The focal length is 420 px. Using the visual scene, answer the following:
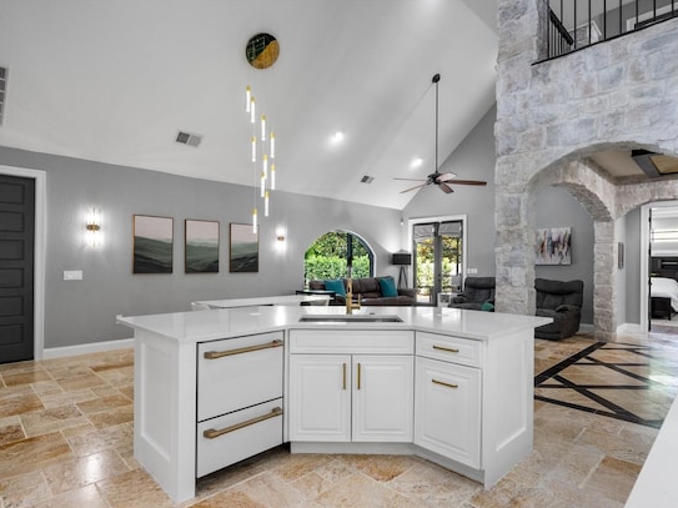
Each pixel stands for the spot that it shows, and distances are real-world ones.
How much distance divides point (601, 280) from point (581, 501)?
559 centimetres

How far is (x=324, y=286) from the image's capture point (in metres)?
8.03

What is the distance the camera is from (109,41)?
14.7 feet

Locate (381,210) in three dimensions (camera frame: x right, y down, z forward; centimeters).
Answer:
(99, -102, 992)

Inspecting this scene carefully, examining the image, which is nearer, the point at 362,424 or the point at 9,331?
the point at 362,424

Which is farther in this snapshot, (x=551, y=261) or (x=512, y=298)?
(x=551, y=261)

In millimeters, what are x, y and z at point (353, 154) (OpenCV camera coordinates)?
(277, -1861, 7881)

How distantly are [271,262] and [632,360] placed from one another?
18.3 ft

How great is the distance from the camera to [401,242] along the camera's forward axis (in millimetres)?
10433

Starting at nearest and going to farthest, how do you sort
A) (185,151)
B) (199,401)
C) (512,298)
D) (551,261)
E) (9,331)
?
(199,401)
(512,298)
(9,331)
(185,151)
(551,261)

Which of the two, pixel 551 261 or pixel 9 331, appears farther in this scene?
pixel 551 261

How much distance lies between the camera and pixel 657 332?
7.25m

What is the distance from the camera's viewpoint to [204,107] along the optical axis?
562 cm

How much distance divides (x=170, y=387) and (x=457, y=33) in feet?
22.0

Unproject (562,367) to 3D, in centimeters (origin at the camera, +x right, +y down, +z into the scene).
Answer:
(266, 136, 502)

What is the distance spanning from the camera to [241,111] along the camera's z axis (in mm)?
5902

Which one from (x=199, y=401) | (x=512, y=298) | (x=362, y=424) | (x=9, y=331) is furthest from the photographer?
(x=9, y=331)

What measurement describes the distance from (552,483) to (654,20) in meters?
3.68

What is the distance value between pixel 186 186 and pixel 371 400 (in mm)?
5009

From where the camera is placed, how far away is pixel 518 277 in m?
4.12

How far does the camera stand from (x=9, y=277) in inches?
193

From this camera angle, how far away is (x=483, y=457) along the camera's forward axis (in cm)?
225

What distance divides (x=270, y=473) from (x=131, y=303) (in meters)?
4.27
